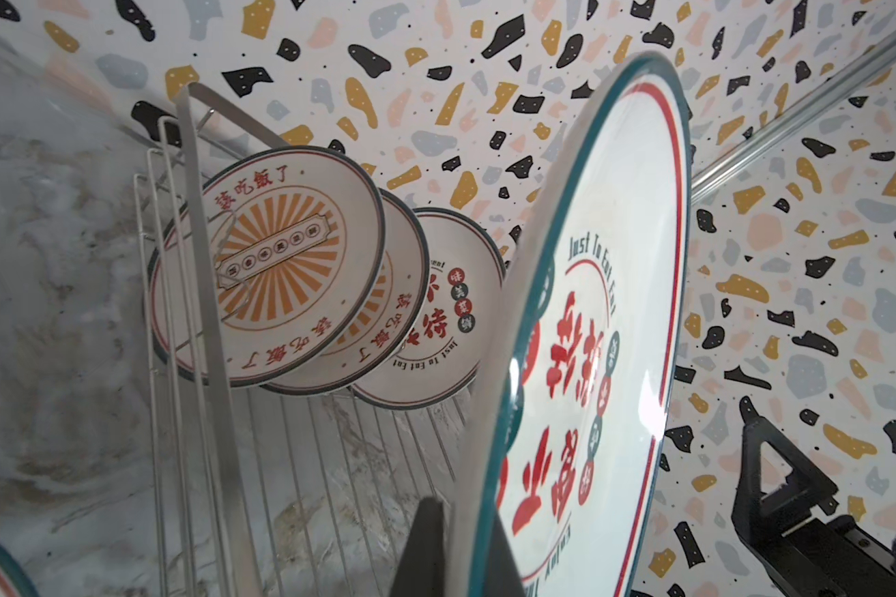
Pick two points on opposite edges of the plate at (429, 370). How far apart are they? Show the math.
Actual size ≈ 18.3 cm
Edges: (405, 409), (472, 221)
Size in pixels = √((472 − 405)² + (409 − 221)²) = 200 px
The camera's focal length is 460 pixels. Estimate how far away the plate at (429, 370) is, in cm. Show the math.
Distance = focal length × actual size ÷ size in pixels = 460 × 18.3 ÷ 200 = 42.1 cm
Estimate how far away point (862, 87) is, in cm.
78.0
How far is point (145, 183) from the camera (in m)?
0.411
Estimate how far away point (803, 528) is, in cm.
30.3
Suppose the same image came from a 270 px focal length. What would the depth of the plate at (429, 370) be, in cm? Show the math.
Distance = focal length × actual size ÷ size in pixels = 270 × 18.3 ÷ 200 = 24.7 cm
